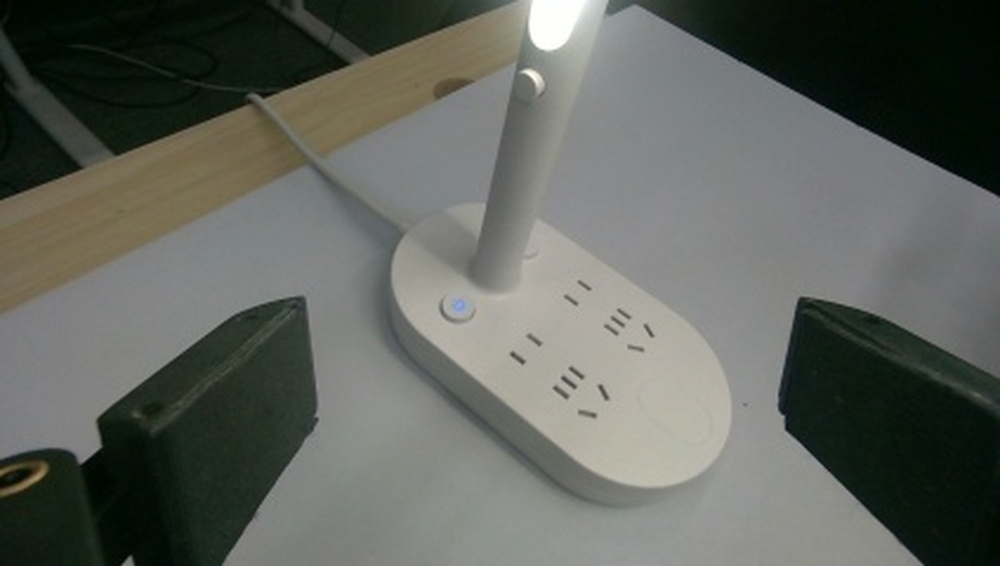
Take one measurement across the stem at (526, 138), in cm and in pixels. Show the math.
True size ≈ 2.2 cm
Endpoints: (502, 131), (561, 149)
Size in the image = sqrt((561 - 502)^2 + (149 - 131)^2) = 62 px
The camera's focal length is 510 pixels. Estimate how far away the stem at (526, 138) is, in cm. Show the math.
Distance from the camera = focal length * true size / size in the image = 510 * 2.2 / 62 = 18.1 cm
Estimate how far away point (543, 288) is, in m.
0.253
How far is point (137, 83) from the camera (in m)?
1.423
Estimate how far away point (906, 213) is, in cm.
39.4
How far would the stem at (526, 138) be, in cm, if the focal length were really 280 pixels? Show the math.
Distance from the camera = focal length * true size / size in the image = 280 * 2.2 / 62 = 9.9 cm
